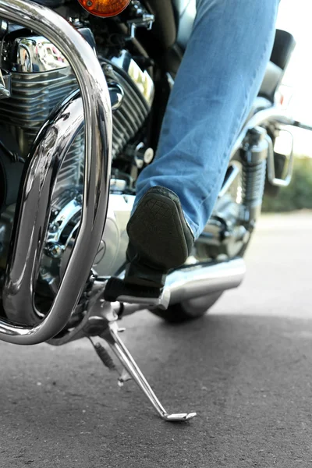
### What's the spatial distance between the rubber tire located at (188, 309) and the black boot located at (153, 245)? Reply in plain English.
In the real scene, the rubber tire located at (188, 309) and the black boot located at (153, 245) are separated by 1.22 m, point to point.

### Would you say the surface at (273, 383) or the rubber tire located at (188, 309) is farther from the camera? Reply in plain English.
Between the rubber tire located at (188, 309) and the surface at (273, 383), the one that lies farther from the camera is the rubber tire located at (188, 309).

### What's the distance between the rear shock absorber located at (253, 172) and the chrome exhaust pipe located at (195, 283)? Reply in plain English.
The distance of the rear shock absorber located at (253, 172) from the chrome exhaust pipe located at (195, 283) is about 0.64 m.

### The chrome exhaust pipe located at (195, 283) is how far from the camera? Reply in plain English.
From where the picture was taken, the chrome exhaust pipe located at (195, 283) is about 2.49 m away.

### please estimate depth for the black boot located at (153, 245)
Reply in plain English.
In this image, the depth of the black boot located at (153, 245) is roughly 2.00 m.

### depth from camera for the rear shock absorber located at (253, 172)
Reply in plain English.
The rear shock absorber located at (253, 172) has a depth from the camera of 3.00 m.

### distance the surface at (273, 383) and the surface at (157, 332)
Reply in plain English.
The direct distance between the surface at (273, 383) and the surface at (157, 332) works out to 0.66 m.

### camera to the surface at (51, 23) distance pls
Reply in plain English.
The distance from the camera to the surface at (51, 23) is 1.83 m.

